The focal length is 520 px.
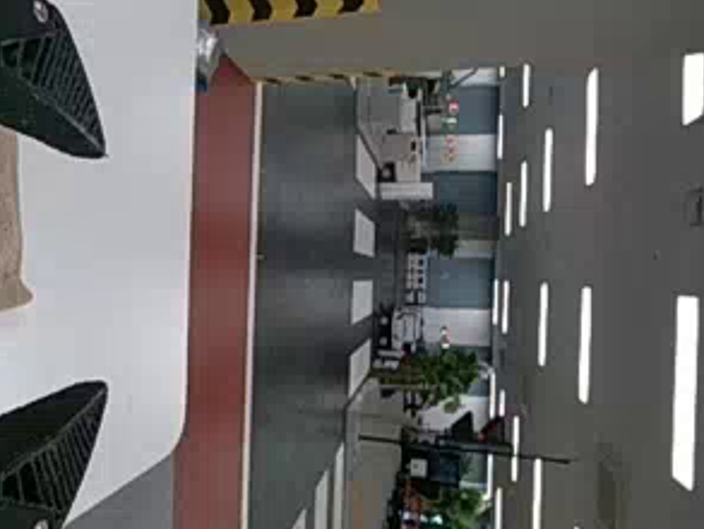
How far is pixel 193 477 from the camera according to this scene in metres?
2.44

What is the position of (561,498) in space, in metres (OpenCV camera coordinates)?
(2.618, 2.967, 6.816)

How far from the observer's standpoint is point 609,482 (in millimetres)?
5067

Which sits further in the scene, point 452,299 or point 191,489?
point 452,299

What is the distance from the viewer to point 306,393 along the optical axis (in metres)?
4.52

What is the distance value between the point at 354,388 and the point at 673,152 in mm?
4569

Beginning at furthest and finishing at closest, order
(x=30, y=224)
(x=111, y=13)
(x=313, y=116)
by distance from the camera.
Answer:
1. (x=313, y=116)
2. (x=111, y=13)
3. (x=30, y=224)

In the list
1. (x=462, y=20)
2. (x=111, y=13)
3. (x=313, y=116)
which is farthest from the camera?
(x=313, y=116)

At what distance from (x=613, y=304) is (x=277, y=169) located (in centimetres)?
359.2

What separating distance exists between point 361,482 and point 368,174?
4.53 metres

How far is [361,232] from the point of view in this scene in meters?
7.37

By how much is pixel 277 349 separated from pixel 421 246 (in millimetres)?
11963

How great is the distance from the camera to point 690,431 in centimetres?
356.3

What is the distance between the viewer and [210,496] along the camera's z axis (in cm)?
263.1

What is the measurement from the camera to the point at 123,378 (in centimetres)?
42.9

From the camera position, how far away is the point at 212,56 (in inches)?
81.73

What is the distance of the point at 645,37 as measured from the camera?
93.57 inches

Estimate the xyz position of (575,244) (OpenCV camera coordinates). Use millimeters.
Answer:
(2758, -253, 6777)

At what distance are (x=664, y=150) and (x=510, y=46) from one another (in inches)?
93.86

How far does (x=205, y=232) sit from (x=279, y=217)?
3.914 feet

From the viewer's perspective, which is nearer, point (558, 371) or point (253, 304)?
point (253, 304)

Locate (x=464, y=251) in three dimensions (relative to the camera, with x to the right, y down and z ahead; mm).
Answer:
(3189, -376, 15391)

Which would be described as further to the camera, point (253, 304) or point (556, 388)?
point (556, 388)
